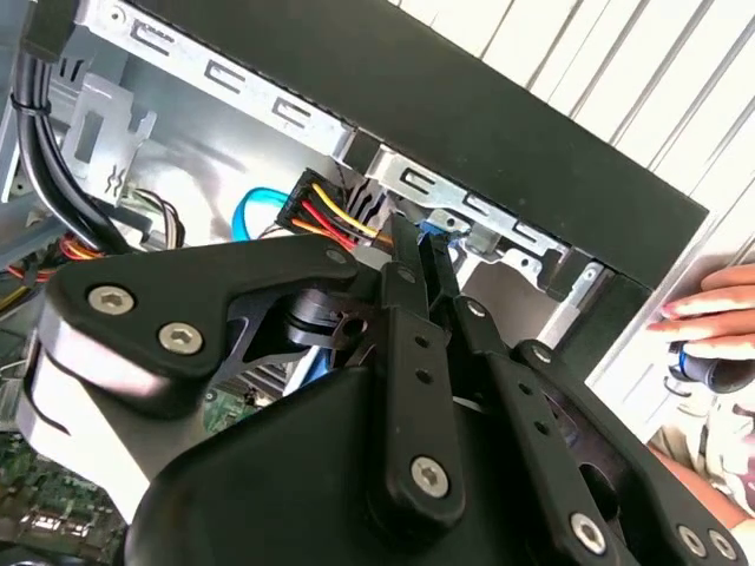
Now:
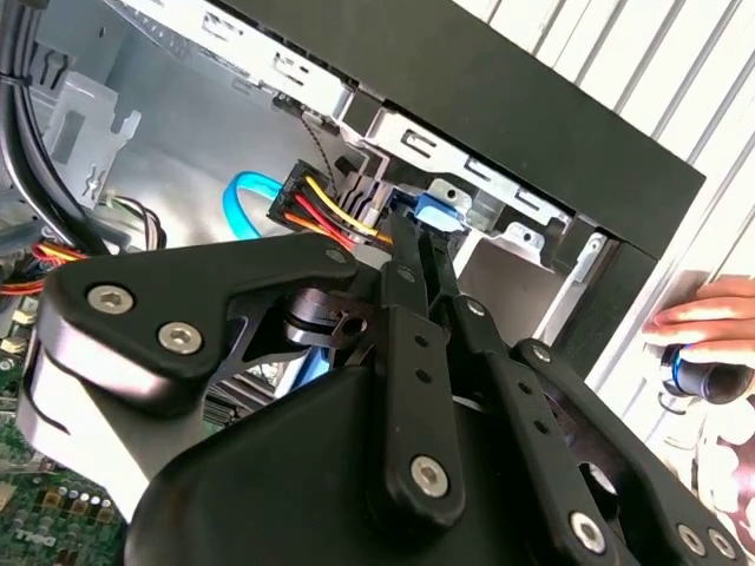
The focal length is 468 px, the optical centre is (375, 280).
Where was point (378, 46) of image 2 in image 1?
[377, 91]
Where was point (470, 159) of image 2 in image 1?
[468, 195]
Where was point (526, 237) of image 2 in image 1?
[524, 262]
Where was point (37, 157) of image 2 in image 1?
[57, 172]
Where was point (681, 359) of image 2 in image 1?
[685, 352]
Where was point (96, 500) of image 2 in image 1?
hidden
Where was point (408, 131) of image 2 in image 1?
[407, 169]
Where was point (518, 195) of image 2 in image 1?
[515, 228]
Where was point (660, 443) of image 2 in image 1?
[662, 423]
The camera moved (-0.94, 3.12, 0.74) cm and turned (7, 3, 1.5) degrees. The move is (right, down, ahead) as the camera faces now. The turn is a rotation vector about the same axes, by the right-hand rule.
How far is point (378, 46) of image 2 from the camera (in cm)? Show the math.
Match in image 1: (377, 91)
Lens distortion: small
With the camera's turn undone = (377, 91) rotated by (-7, -3, -1.5) degrees = (349, 155)
Parallax in y = 155 − 46 = 109 px
Pixels from centre = 155 − 280 = -125 px
Depth = (focal length × move down − pixels from centre × move ahead) / parallax = (468 × 3.12 − (-125) × 0.74) / 109 = (1460.16 − (-92.5)) / 109 = 1552.66 / 109 = 14.2 cm
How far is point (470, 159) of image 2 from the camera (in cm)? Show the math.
Match in image 1: (468, 195)
Lens distortion: small
With the camera's turn undone = (468, 195) rotated by (-7, -3, -1.5) degrees = (440, 252)
Parallax in y = 252 − 159 = 93 px
Pixels from centre = 252 − 280 = -28 px
Depth = (focal length × move down − pixels from centre × move ahead) / parallax = (468 × 3.12 − (-28) × 0.74) / 93 = (1460.16 − (-20.72)) / 93 = 1480.88 / 93 = 15.9 cm
